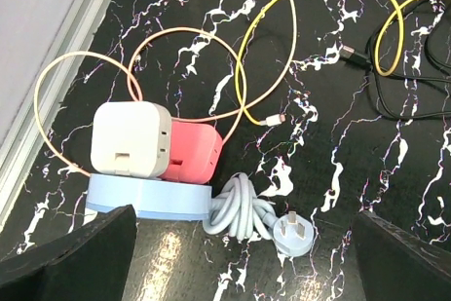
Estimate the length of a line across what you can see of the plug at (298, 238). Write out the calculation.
Physical size: about 3.8 cm
Edges: (275, 224), (311, 247)
Apparent size = sqrt((311 - 275)^2 + (247 - 224)^2) = 43 px
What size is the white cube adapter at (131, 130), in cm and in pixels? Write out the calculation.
Physical size: about 5.5 cm
Edges: (128, 175), (133, 101)
Apparent size = sqrt((133 - 128)^2 + (175 - 101)^2) = 74 px
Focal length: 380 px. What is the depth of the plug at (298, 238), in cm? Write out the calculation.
Depth = focal length * physical size / apparent size = 380 * 3.8 / 43 = 33.6 cm
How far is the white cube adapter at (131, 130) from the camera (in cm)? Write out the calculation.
Depth = focal length * physical size / apparent size = 380 * 5.5 / 74 = 28.2 cm
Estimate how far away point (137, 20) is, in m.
0.41
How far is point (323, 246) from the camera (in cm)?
37.1
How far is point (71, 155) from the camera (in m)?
0.38
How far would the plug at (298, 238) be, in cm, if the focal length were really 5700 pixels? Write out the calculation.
Depth = focal length * physical size / apparent size = 5700 * 3.8 / 43 = 503.7 cm
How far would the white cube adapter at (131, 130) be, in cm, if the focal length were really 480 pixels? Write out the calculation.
Depth = focal length * physical size / apparent size = 480 * 5.5 / 74 = 35.7 cm
